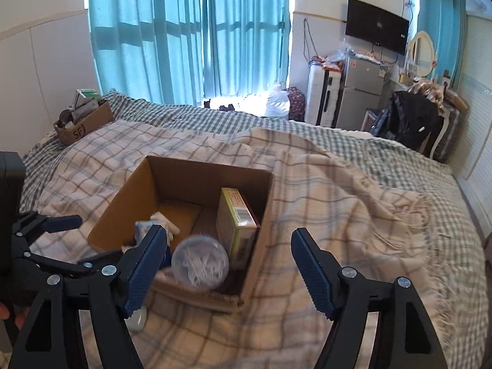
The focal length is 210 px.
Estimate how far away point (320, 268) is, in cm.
7.3
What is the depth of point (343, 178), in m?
0.382
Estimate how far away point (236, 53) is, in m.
2.122
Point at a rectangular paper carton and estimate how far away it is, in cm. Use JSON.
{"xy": [237, 217], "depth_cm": 25.1}
